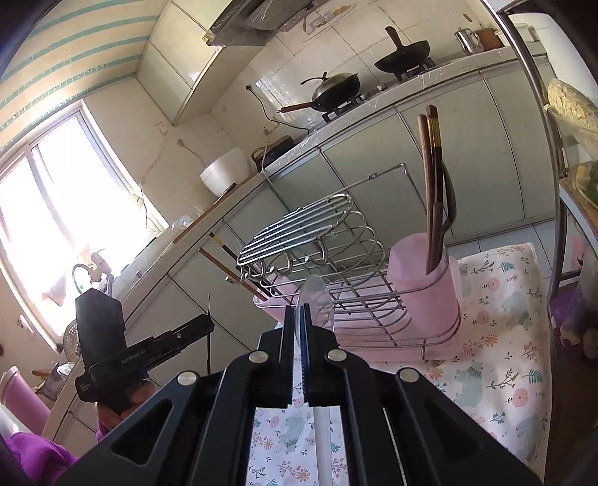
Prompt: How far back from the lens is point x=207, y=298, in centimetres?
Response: 86.5 cm

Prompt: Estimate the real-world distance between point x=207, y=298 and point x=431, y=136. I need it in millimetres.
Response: 904 mm

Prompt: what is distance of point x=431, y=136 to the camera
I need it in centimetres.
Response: 13.2 cm

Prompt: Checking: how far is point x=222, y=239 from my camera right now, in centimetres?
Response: 96.8 cm

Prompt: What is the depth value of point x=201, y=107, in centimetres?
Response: 144.3 cm

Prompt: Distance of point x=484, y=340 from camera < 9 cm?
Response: nope

